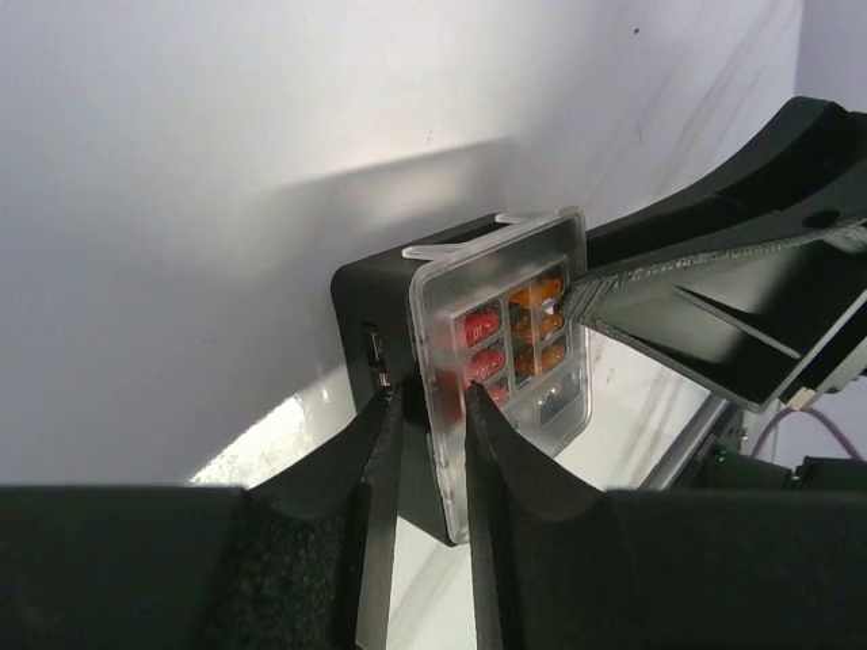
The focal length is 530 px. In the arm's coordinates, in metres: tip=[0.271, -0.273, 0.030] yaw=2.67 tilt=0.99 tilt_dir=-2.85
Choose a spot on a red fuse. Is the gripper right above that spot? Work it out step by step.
Red fuse: pixel (480, 325)
Where the gripper would land: (420, 387)
Offset right in the image: about 0.008 m
Offset up in the image: about 0.019 m
Image right, in the arm's axes = (cos(yaw), sin(yaw)) = (cos(2.67), sin(2.67)) = (-0.891, 0.454)
Image up, in the arm's axes = (-sin(yaw), cos(yaw)) = (-0.454, -0.891)
Move = offset right * image right + offset up * image up = 0.008 * (-0.891, 0.454) + 0.019 * (-0.454, -0.891) = (-0.016, -0.013) m
Target = tip + move = (0.271, -0.273) + (-0.016, -0.013) = (0.255, -0.286) m
Length of the move = sqrt((-0.016)^2 + (-0.013)^2) = 0.021 m
Lined up (within 0.02 m)? 0.021 >= 0.02, so no
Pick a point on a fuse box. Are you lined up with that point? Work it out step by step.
Fuse box: pixel (450, 310)
Where the gripper would land: (420, 387)
Offset right in the image: about -0.002 m
Offset up in the image: about 0.025 m
Image right, in the arm's axes = (cos(yaw), sin(yaw)) = (cos(2.67), sin(2.67)) = (-0.891, 0.454)
Image up, in the arm's axes = (-sin(yaw), cos(yaw)) = (-0.454, -0.891)
Move = offset right * image right + offset up * image up = -0.002 * (-0.891, 0.454) + 0.025 * (-0.454, -0.891) = (-0.010, -0.023) m
Target = tip + move = (0.271, -0.273) + (-0.010, -0.023) = (0.261, -0.296) m
Length of the move = sqrt((-0.010)^2 + (-0.023)^2) = 0.025 m
Lined up (within 0.02 m)? 0.025 >= 0.02, so no
